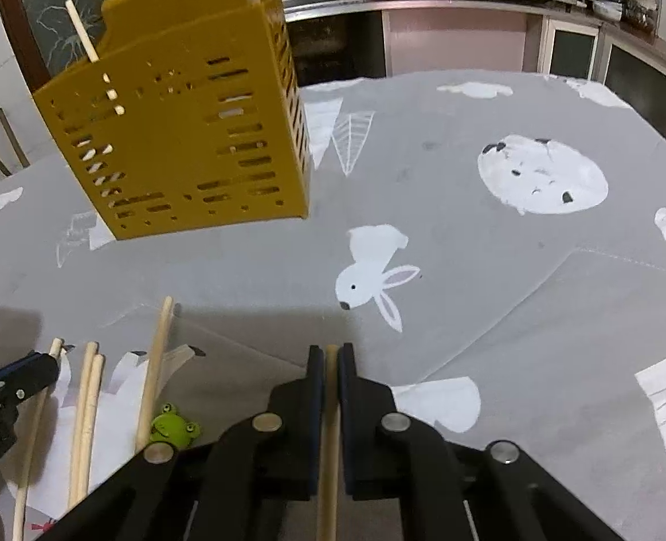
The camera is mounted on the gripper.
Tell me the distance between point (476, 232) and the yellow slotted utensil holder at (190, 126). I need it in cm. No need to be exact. 17
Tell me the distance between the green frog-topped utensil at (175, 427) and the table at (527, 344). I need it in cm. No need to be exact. 16
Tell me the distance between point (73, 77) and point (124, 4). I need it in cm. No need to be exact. 8
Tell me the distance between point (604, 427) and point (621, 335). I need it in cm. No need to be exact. 5
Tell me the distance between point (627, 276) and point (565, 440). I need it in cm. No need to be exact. 11
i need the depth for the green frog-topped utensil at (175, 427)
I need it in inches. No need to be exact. 5
